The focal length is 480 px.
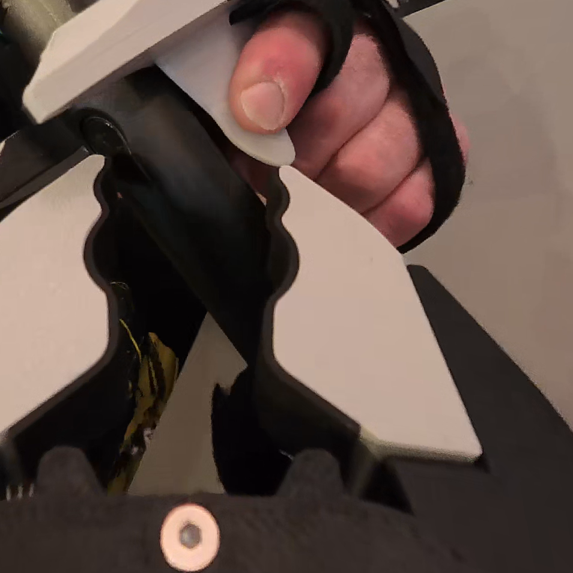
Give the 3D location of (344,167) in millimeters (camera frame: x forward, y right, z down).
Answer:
(159, 17, -40)

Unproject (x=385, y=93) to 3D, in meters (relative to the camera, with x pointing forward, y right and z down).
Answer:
(0.161, 0.032, -0.065)

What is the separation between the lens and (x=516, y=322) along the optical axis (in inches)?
11.27

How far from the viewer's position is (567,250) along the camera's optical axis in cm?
30.2

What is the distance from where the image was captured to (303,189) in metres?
0.115

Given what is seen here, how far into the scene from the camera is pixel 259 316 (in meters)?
0.130

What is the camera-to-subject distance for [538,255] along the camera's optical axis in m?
0.307

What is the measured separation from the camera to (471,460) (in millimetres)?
72

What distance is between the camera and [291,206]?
10.9cm

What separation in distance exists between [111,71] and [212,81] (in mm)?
34

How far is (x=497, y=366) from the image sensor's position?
8.4 cm

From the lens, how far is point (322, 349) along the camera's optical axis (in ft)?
0.262

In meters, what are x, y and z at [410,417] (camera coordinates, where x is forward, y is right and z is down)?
(0.074, 0.015, 0.016)
